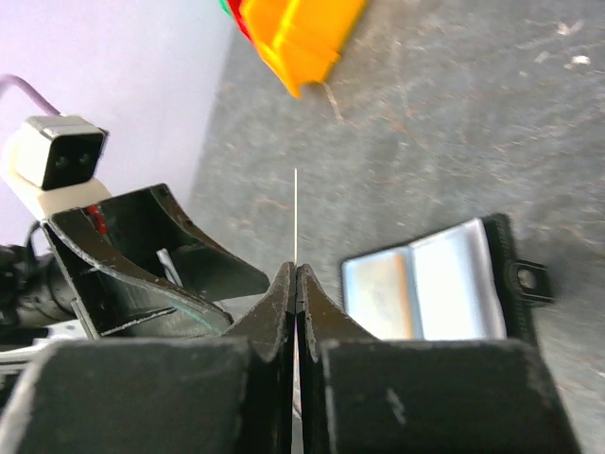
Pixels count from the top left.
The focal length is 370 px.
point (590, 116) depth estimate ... 21.1 cm
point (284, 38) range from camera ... 36.1 cm
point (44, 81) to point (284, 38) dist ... 48.6 cm
